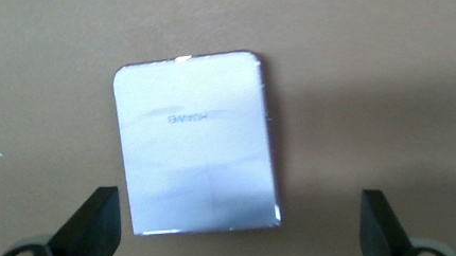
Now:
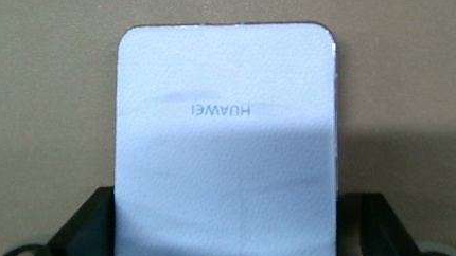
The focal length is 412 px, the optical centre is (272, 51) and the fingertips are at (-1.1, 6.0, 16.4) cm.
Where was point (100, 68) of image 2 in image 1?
[103, 96]
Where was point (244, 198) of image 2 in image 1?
[211, 174]
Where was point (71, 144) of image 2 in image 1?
[93, 151]
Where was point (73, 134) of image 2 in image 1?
[94, 145]
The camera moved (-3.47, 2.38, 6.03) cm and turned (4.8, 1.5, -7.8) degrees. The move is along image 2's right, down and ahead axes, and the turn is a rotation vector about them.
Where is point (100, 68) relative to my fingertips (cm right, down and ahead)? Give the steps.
Match in image 1: (103, 96)
Lens distortion: small
Without the rotation = (103, 96) rotated by (-4.8, -1.5, 7.8) degrees = (81, 107)
Parallax in y = 107 - 68 = 39 px
Pixels from centre = 107 - 51 = 56 px
Depth = (focal length * move down - pixels from centre * move ahead) / parallax = (412 * 2.38 - 56 * 6.03) / 39 = (980.56 - 337.68) / 39 = 642.88 / 39 = 16.5 cm
Right of the camera = (x - centre x) * depth / focal length = (100 - 272) * 16.5 / 412 = -6.9 cm
Down from the camera = (y - centre y) * depth / focal length = (68 - 51) * 16.5 / 412 = 0.7 cm
Offset = (right, down, depth) - fingertips = (-6.9, 0.7, 16.5) - (-1.1, 6.0, 16.4) = (-5.8, -5.3, 0.1) cm
Would the fingertips close on that exact spot? no
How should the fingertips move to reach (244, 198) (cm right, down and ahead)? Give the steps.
Match in image 1: (211, 174)
Lens distortion: small
Without the rotation = (211, 174) rotated by (-4.8, -1.5, 7.8) degrees = (179, 203)
Parallax in x = 179 - 244 = -65 px
Pixels from centre = 179 - 272 = -93 px
Depth = (focal length * move right - pixels from centre * move ahead) / parallax = (412 * (-3.47) - (-93) * 6.03) / (-65) = (-1429.64 - (-560.79)) / (-65) = -868.85 / (-65) = 13.4 cm
Right of the camera = (x - centre x) * depth / focal length = (244 - 272) * 13.4 / 412 = -0.9 cm
Down from the camera = (y - centre y) * depth / focal length = (198 - 51) * 13.4 / 412 = 4.8 cm
Offset = (right, down, depth) - fingertips = (-0.9, 4.8, 13.4) - (-1.1, 6.0, 16.4) = (0.2, -1.2, -3.0) cm
Would the fingertips close on that exact spot? maybe
